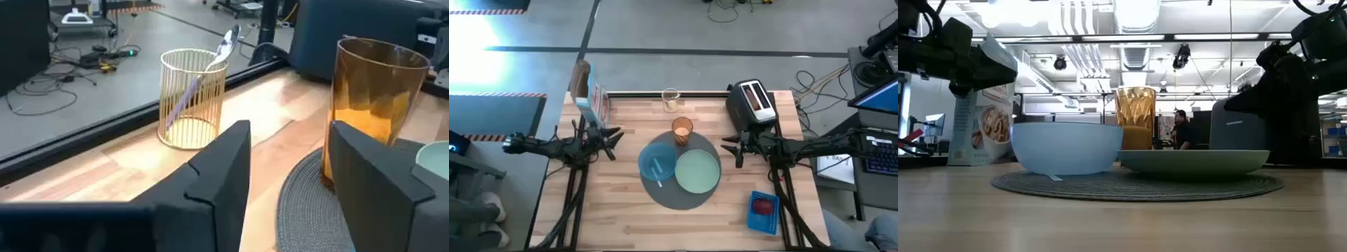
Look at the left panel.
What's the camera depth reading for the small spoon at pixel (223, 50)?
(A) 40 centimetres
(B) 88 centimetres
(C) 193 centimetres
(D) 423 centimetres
A
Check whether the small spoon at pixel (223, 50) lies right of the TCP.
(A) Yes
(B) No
B
